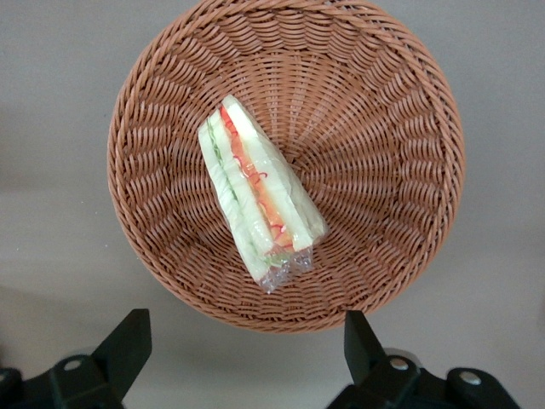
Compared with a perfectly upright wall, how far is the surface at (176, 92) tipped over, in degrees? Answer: 28
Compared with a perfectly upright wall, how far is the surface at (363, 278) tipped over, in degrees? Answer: 31
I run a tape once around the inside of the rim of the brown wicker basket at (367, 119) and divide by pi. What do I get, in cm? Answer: 27.7
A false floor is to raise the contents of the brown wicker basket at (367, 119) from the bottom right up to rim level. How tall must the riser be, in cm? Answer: 4.4
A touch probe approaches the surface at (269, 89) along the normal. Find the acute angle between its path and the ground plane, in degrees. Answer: 90
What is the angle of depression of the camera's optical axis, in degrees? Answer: 72
